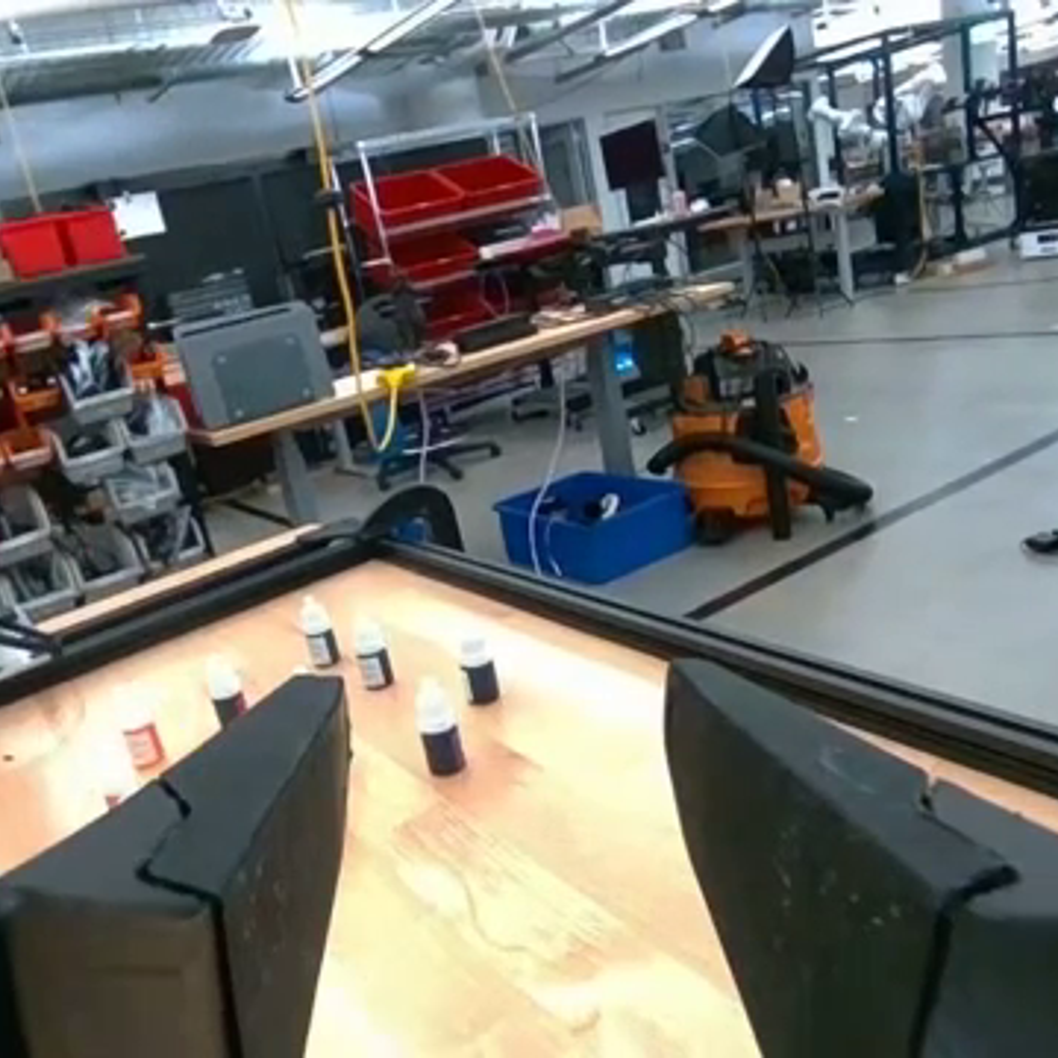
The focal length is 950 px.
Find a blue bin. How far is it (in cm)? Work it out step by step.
Location: (606, 548)
Edge pixels: (510, 554), (685, 496)
Apparent size = sqrt((685 - 510)**2 + (554 - 496)**2) = 184 px
Actual size ~ 57.3 cm
Depth = focal length * actual size / apparent size = 950 * 57.3 / 184 = 295.8 cm
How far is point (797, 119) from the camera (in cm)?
524.8
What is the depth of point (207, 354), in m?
2.389
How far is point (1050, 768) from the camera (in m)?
0.355
